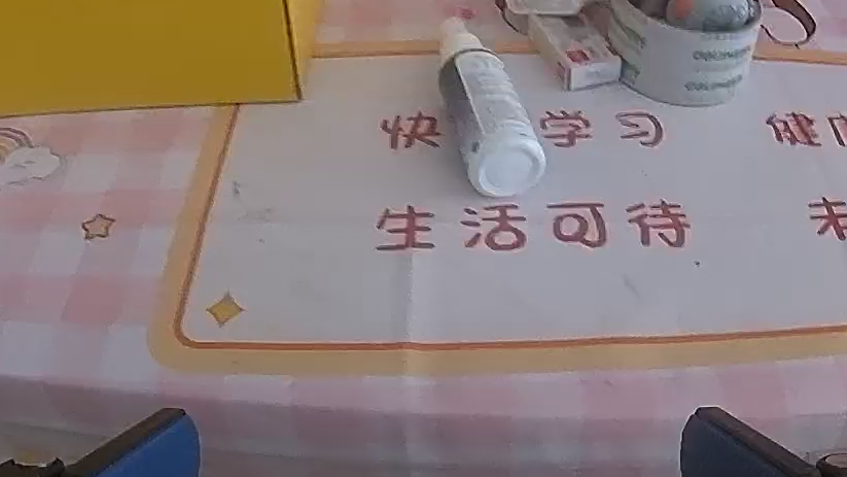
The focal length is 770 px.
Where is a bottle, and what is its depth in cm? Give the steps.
Pixel: (488, 107)
Edge pixels: (448, 120), (519, 96)
Span in the image = √((519 - 448)² + (120 - 96)²) = 75 px
Physical span ≈ 3.4 cm
Distance = focal length · physical span / span in the image = 770 · 3.4 / 75 = 34.9 cm
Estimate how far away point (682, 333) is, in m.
0.29
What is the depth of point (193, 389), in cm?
27.6
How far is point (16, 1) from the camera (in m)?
0.34
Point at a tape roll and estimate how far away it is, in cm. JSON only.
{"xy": [690, 52], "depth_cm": 36.0}
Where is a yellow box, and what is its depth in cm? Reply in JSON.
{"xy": [103, 0], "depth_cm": 33.9}
